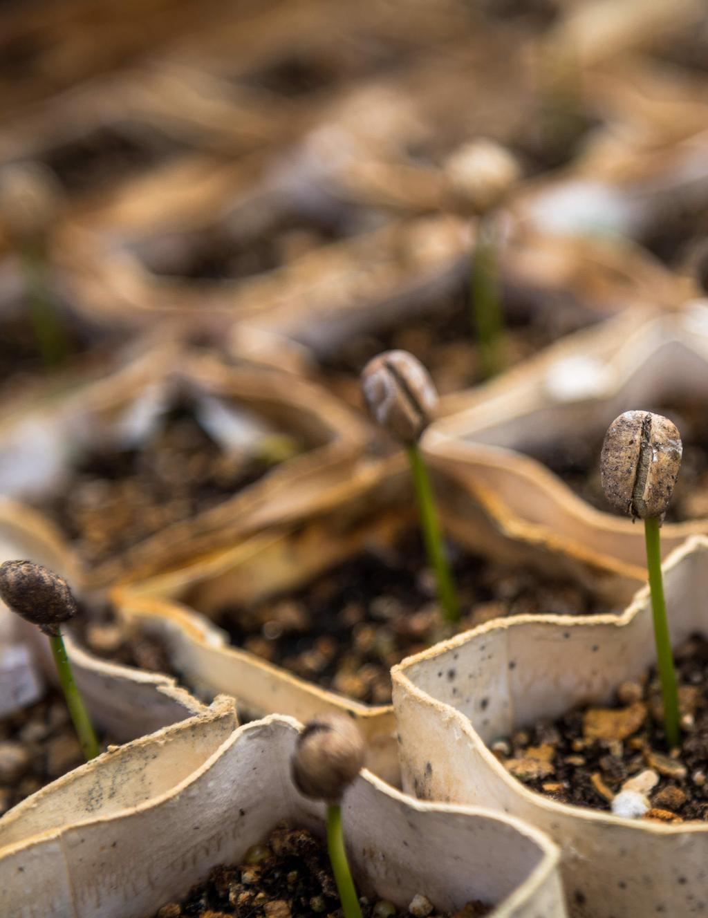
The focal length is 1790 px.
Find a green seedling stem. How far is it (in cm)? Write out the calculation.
Pixel: (662, 632)
Edges: (649, 517), (673, 746)
Apparent size = sqrt((673 - 649)^2 + (746 - 517)^2) = 230 px
Real size ≈ 2.6 cm
Depth = focal length * real size / apparent size = 1790 * 2.6 / 230 = 20.2 cm
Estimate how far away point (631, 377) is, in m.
0.260
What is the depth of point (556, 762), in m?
0.205
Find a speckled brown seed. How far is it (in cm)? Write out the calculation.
Pixel: (640, 462)
Edges: (637, 516), (644, 411)
Apparent size = sqrt((644 - 637)^2 + (516 - 411)^2) = 105 px
Real size ≈ 1.1 cm
Depth = focal length * real size / apparent size = 1790 * 1.1 / 105 = 18.8 cm
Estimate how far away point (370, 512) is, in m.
0.244
